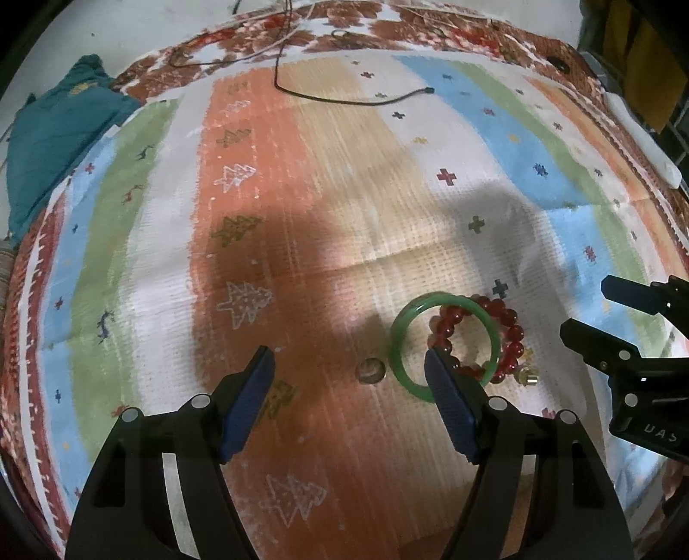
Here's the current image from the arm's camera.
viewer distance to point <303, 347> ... 16 cm.
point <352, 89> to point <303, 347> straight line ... 32 cm.
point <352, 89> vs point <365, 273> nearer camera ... Point <365, 273>.
